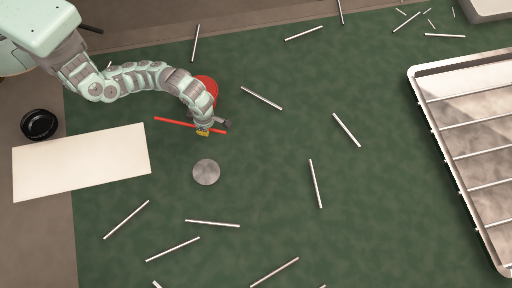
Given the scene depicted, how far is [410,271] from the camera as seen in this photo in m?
1.204

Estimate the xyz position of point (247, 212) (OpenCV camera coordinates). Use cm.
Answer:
(-2.9, 23.4, 123.6)

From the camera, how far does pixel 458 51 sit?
5.095ft

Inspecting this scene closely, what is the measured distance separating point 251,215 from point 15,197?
0.783m

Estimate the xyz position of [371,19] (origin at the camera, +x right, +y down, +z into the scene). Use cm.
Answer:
(50.6, -54.5, 158.2)

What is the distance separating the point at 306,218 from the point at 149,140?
623 millimetres

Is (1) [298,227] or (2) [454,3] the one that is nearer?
(1) [298,227]

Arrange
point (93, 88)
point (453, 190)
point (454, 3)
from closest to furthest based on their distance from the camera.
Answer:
point (93, 88) → point (453, 190) → point (454, 3)

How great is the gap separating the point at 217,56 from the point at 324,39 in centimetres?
45.8

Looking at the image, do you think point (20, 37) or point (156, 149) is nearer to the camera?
point (20, 37)

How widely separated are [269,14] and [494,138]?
103.1cm

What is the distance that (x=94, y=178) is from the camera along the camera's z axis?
123.6 centimetres

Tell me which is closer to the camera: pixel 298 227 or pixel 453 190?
pixel 298 227

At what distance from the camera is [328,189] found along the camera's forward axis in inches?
50.67

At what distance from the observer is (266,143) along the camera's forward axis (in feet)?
4.376

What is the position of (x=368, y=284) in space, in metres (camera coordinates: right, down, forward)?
(0.367, 0.459, 1.180)

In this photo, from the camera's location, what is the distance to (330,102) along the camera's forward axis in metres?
1.416

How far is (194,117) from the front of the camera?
1.160m

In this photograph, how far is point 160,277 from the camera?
114.2 cm

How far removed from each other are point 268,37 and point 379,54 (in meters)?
0.472

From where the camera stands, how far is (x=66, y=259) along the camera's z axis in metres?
1.143

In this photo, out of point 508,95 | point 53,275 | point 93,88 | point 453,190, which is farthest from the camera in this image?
point 508,95

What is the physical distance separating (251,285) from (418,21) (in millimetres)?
1312
